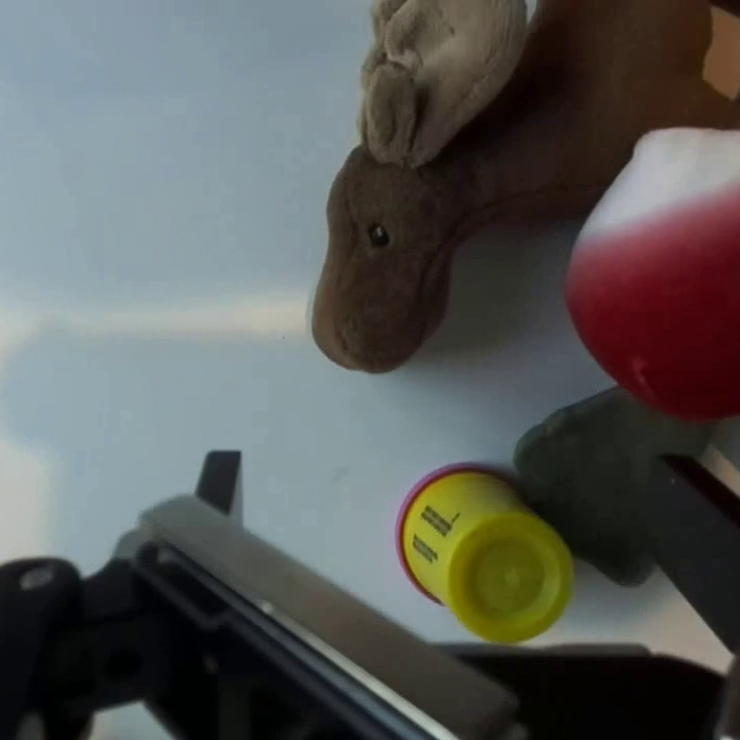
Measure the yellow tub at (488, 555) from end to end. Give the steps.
Real size ≈ 6.6 cm
Opposite edges: (415, 486), (550, 626)
Size in the image = √((550 − 415)² + (626 − 486)²) = 194 px
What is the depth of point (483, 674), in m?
0.079
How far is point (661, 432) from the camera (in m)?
0.262
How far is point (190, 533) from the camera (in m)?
0.113
